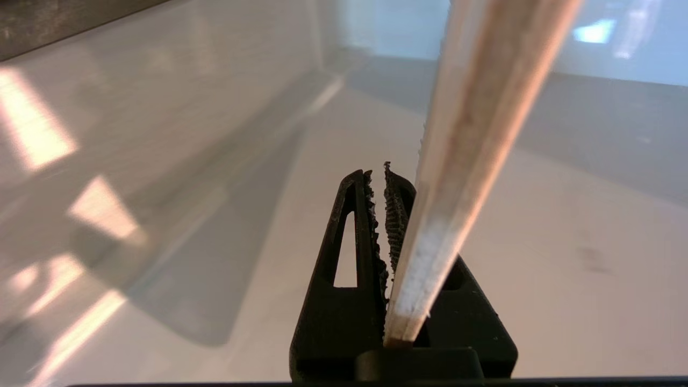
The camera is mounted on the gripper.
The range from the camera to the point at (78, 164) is 28 centimeters.
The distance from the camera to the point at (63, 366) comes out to 26 centimeters.
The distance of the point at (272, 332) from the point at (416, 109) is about 35 centimeters.
